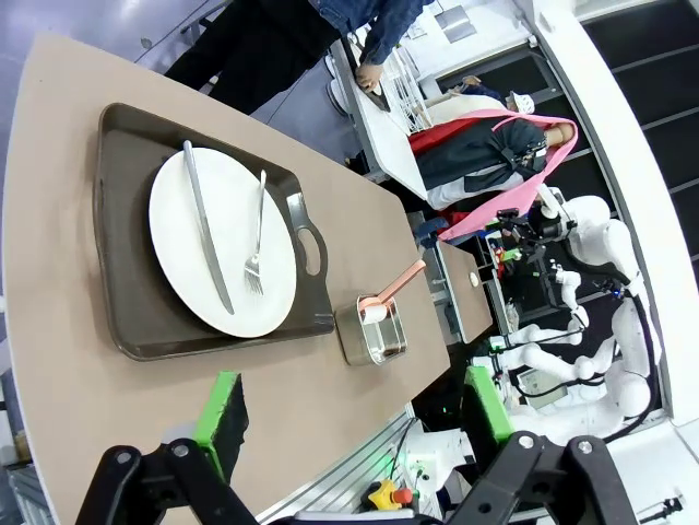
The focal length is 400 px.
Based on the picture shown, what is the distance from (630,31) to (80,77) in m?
5.332

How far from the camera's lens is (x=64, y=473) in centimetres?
23.3

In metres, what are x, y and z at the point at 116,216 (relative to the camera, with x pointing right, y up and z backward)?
(-0.242, 0.054, -0.362)

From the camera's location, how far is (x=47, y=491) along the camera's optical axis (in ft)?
0.692

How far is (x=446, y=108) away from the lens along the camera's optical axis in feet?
7.447

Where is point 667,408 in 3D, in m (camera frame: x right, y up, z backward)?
(3.672, -1.608, -3.289)

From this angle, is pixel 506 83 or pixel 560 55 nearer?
pixel 560 55

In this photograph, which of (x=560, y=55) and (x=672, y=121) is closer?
(x=672, y=121)

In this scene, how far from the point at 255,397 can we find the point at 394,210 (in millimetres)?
870

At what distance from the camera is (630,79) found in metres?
3.319

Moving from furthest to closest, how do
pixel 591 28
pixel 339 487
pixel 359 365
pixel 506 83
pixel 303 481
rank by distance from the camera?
pixel 506 83 → pixel 591 28 → pixel 339 487 → pixel 359 365 → pixel 303 481

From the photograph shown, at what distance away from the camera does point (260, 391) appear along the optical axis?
47.8 centimetres

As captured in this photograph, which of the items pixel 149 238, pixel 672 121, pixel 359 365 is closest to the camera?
pixel 149 238

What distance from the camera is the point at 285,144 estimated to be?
0.744 meters

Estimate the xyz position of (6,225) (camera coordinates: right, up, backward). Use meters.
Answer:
(-0.297, 0.037, -0.250)

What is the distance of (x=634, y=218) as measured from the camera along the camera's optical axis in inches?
135.06

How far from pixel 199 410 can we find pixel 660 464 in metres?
4.426

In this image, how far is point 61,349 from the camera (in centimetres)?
27.4

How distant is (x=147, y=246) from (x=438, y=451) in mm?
954

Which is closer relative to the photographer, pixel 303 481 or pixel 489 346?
pixel 303 481

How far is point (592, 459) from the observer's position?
0.274ft

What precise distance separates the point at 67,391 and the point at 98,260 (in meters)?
0.131

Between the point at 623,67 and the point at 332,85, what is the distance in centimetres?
335.9
